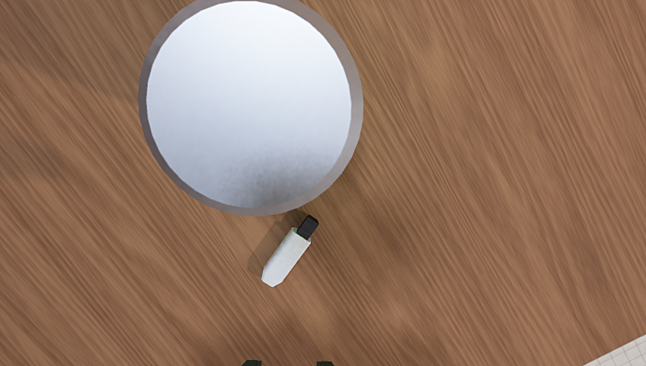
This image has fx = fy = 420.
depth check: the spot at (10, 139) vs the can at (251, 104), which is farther The spot at (10, 139) is deeper.
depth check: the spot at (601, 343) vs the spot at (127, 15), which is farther The spot at (601, 343) is deeper.
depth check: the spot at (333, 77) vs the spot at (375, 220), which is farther The spot at (375, 220) is deeper.
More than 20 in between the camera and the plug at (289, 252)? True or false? false
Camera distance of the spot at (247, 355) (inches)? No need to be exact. That's 11 in.
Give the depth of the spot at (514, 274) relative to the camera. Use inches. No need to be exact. The camera is 11 in from the spot at (514, 274).
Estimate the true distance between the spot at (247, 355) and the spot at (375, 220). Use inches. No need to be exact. My estimate is 5 in.
